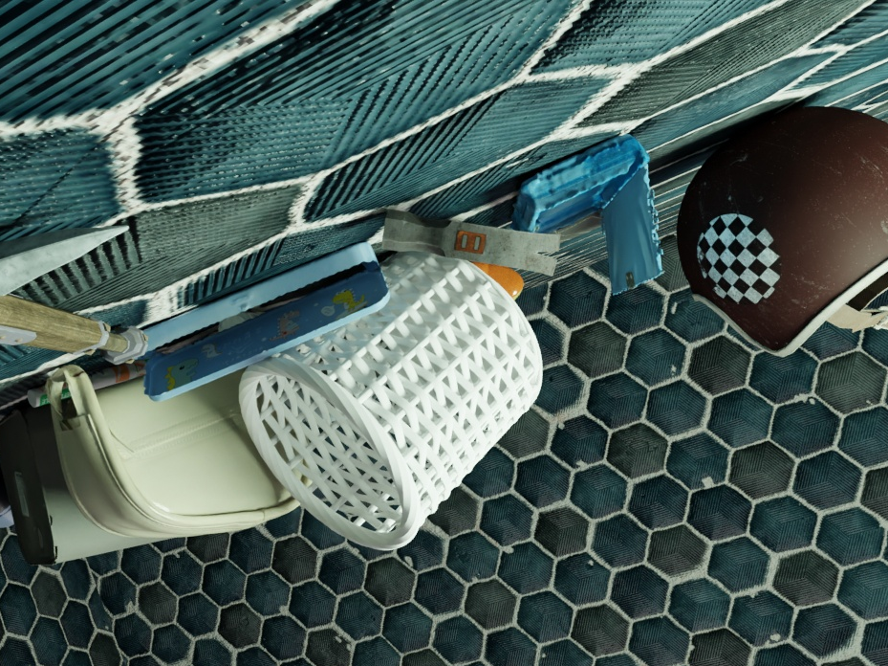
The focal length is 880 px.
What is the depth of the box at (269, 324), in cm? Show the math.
Opposite edges: (145, 371), (383, 274)
Physical size parallel to the image plane ≈ 20.0 cm
Apparent size = √((383 − 145)² + (371 − 274)²) = 257 px
Depth = focal length × physical size ÷ apparent size = 880 × 20.0 ÷ 257 = 68.5 cm
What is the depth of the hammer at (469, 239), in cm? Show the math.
Opposite edges: (383, 230), (555, 258)
Physical size parallel to the image plane ≈ 13.7 cm
Apparent size = √((555 − 383)² + (258 − 230)²) = 174 px
Depth = focal length × physical size ÷ apparent size = 880 × 13.7 ÷ 174 = 69.3 cm
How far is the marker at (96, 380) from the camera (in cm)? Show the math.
Opposite edges: (26, 399), (146, 364)
Physical size parallel to the image plane ≈ 11.4 cm
Apparent size = √((146 − 26)² + (399 − 364)²) = 125 px
Depth = focal length × physical size ÷ apparent size = 880 × 11.4 ÷ 125 = 80.3 cm
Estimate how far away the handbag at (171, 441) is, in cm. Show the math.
Opposite edges: (68, 488), (296, 500)
Physical size parallel to the image plane ≈ 20.3 cm
Apparent size = √((296 − 68)² + (500 − 488)²) = 228 px
Depth = focal length × physical size ÷ apparent size = 880 × 20.3 ÷ 228 = 78.4 cm
